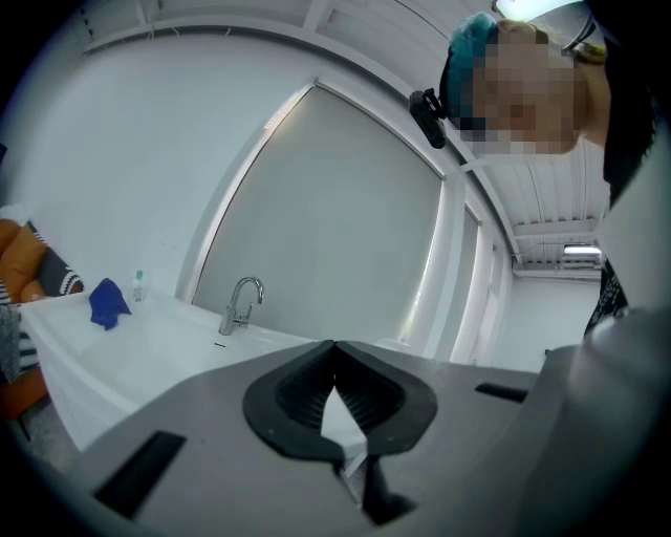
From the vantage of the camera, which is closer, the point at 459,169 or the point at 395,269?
the point at 395,269

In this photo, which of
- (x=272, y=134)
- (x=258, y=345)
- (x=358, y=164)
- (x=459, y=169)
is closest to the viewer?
(x=258, y=345)

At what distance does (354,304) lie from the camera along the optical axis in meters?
1.02

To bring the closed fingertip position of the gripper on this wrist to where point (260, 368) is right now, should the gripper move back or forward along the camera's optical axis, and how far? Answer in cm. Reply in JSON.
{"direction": "back", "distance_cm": 4.4}

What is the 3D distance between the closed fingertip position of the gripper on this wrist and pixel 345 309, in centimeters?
92.2

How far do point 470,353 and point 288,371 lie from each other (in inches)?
96.64

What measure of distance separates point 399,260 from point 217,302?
1.24 meters

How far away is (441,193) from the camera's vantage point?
143.8 centimetres

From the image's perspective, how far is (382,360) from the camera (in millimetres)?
74

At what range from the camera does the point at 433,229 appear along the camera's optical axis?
136.3 centimetres

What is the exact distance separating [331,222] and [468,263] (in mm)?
1891

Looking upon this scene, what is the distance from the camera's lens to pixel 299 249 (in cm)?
87.3

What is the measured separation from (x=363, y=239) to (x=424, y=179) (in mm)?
999

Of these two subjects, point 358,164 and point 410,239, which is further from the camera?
point 410,239

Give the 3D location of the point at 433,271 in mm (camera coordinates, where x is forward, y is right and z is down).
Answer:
(1282, 903, 69)

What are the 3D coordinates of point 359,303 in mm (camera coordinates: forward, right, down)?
(1034, 175, 269)

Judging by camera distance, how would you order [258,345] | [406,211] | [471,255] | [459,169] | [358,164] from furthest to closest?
1. [471,255]
2. [459,169]
3. [406,211]
4. [358,164]
5. [258,345]

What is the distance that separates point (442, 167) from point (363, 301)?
1671 millimetres

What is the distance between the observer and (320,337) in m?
0.93

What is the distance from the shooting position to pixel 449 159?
127.0 cm

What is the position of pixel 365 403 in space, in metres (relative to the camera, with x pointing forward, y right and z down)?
(0.070, 0.018, 0.077)

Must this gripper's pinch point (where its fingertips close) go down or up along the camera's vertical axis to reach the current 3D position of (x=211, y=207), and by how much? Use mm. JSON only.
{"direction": "up", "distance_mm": 307}

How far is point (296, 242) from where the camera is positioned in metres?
0.86

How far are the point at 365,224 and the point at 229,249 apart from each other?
33.00 inches

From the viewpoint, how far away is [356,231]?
3.344 ft

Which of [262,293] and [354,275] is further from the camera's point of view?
[354,275]

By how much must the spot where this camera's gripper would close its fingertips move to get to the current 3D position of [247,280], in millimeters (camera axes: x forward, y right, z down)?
(418, -313, 8)
